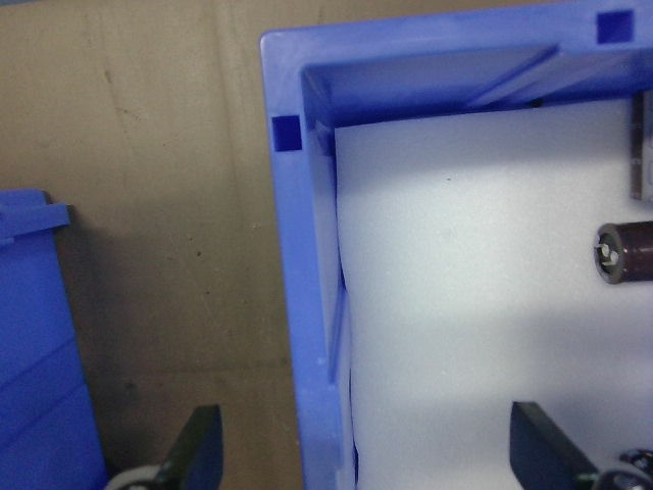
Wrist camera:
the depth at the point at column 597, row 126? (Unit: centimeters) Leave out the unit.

23.6

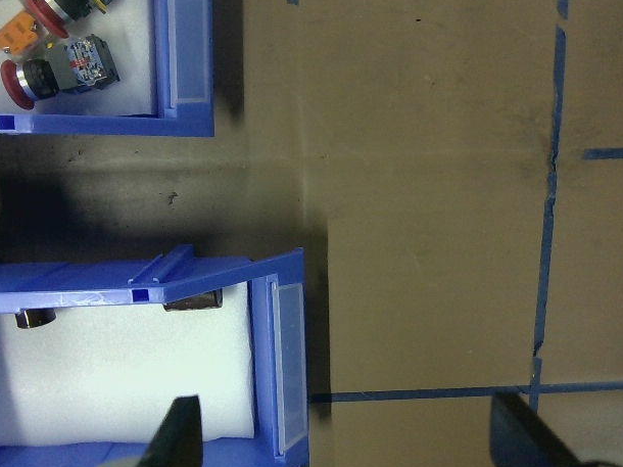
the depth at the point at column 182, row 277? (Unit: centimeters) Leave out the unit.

32.7

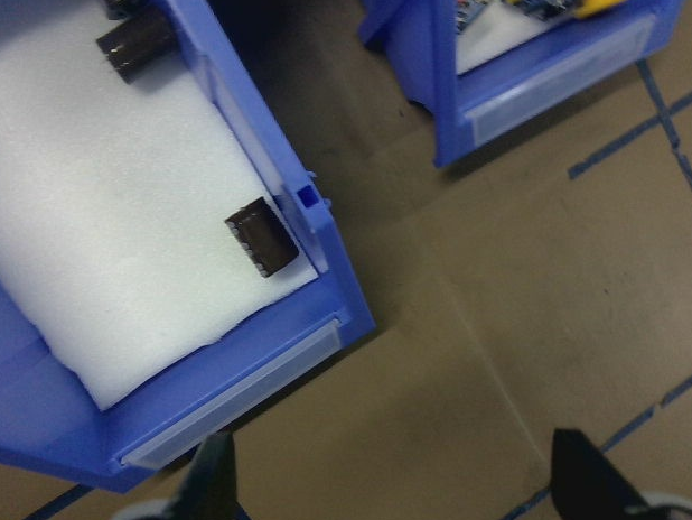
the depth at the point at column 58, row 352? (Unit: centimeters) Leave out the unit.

32.9

